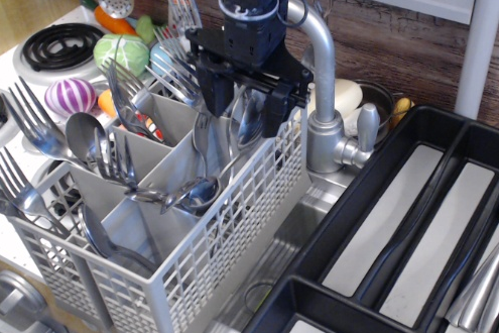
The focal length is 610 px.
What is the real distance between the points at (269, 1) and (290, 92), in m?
0.070
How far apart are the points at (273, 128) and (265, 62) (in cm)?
5.5
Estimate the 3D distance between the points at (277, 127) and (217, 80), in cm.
5.9
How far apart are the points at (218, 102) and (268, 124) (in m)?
0.049
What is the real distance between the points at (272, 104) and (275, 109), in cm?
0.5
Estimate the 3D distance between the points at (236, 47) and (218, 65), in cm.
3.5
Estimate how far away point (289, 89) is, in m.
0.448
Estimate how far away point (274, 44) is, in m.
0.448
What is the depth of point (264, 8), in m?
0.404
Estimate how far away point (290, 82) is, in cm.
44.7
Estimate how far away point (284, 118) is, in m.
0.493
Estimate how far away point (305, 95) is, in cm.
45.1
